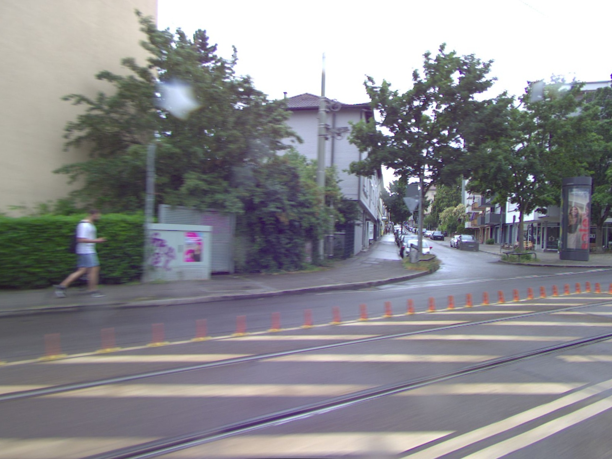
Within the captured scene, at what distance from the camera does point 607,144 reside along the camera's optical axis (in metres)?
28.0

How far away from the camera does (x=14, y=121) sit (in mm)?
11248

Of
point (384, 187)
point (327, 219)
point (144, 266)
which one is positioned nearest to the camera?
point (144, 266)

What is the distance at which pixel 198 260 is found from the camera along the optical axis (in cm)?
1102

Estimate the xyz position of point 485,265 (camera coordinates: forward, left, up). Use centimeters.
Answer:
(2013, -943, -183)

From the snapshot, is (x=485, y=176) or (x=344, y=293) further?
(x=485, y=176)

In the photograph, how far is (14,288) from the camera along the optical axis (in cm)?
837

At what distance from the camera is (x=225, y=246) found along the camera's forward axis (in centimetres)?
1261

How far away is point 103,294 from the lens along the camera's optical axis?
804 cm

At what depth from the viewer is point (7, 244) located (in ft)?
27.3

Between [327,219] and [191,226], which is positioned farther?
[327,219]

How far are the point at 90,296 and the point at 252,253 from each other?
576 cm

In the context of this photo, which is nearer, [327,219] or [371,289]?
[371,289]

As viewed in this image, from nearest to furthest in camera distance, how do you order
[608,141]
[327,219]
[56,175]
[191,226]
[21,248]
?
[21,248] < [191,226] < [56,175] < [327,219] < [608,141]

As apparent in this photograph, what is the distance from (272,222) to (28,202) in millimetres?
7853

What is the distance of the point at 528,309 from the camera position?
25.3 feet

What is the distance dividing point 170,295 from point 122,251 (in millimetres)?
2421

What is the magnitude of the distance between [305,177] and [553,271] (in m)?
11.1

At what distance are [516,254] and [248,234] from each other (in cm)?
1945

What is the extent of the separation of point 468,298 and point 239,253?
714cm

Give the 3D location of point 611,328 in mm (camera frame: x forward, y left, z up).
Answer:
(6510, -5125, -1607)

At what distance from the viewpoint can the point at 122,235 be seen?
9.74 metres

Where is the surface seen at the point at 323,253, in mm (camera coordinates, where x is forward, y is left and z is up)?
(16764, -759, -1025)
